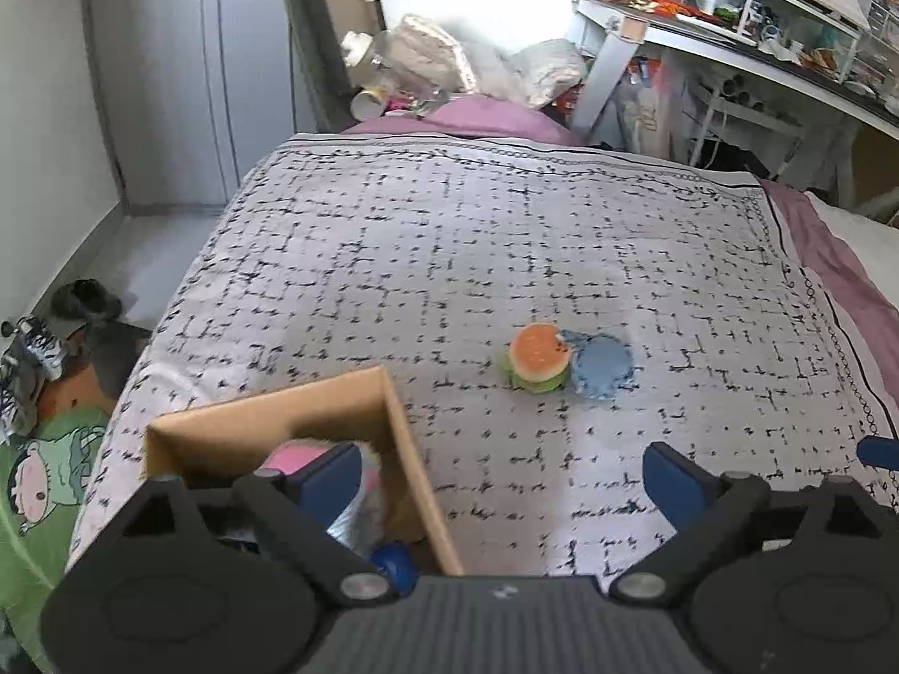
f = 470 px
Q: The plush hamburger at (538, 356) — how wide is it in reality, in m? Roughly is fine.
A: Roughly 0.05 m.
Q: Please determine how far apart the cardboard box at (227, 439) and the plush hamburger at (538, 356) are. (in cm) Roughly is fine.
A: Roughly 23 cm.
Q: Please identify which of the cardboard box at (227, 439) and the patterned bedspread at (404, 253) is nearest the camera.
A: The cardboard box.
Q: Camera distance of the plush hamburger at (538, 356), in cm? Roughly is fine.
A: Roughly 37 cm.
